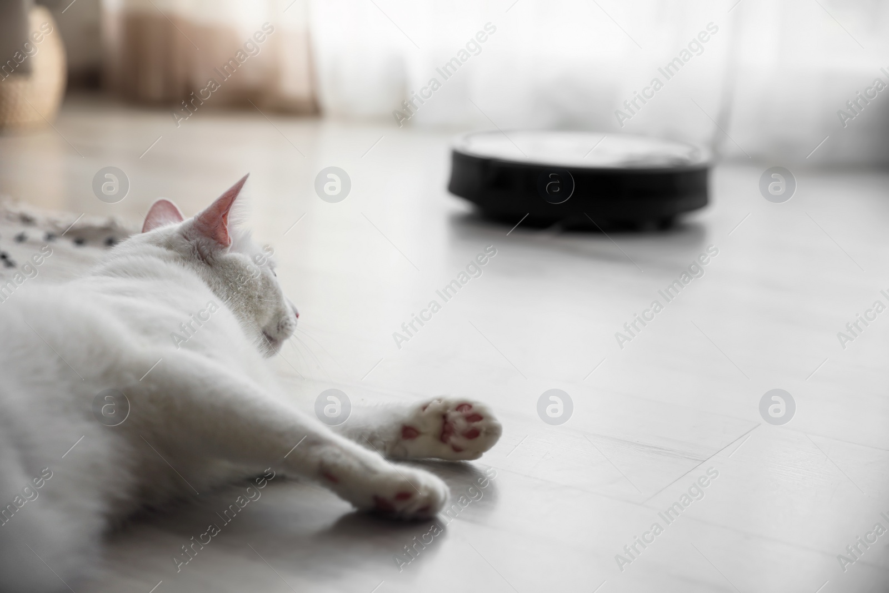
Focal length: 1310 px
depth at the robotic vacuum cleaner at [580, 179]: 1.63 m.
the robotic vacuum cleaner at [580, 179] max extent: 0.33 m.
